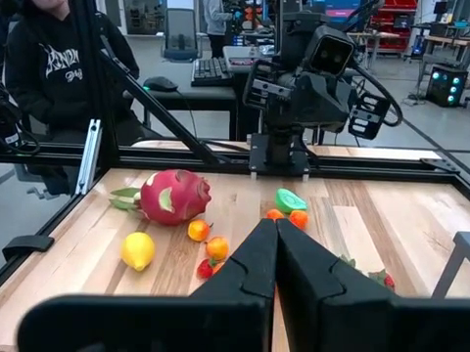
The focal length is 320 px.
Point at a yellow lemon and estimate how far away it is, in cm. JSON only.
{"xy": [139, 245], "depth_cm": 41.3}
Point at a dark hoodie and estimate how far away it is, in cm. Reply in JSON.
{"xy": [45, 82], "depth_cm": 110.4}
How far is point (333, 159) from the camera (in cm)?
70.9
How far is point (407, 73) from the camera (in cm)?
561.8
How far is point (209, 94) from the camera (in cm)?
103.5
